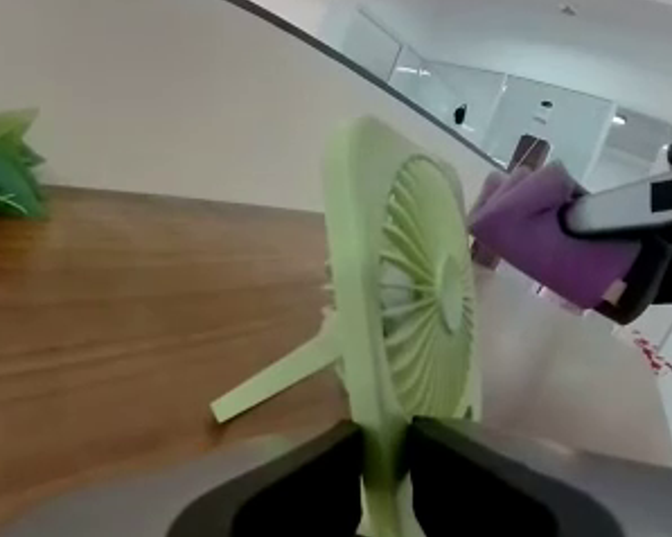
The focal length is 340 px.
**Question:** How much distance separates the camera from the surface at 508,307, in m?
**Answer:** 0.468 metres

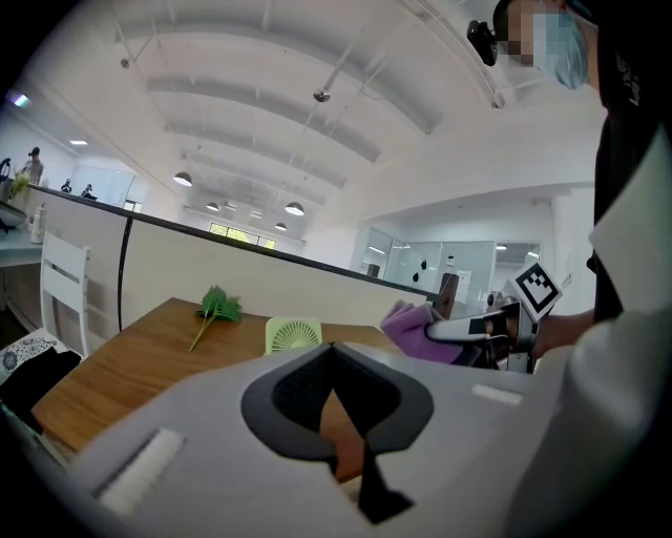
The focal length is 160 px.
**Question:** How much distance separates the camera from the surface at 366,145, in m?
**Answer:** 2.936 metres

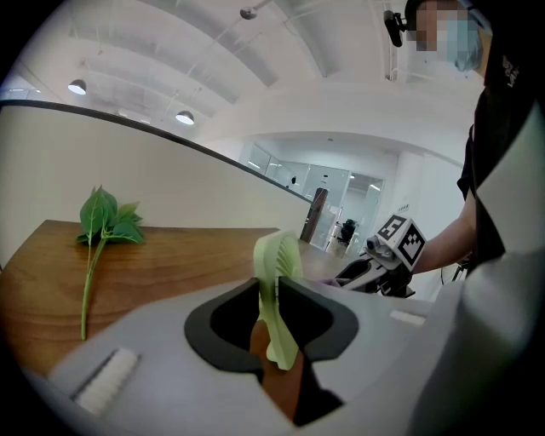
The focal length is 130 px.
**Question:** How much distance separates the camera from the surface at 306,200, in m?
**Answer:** 1.109 metres

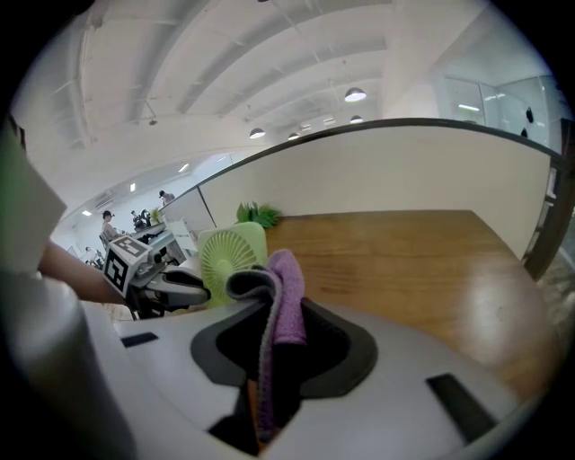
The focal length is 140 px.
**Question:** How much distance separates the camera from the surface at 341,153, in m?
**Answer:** 0.359 metres

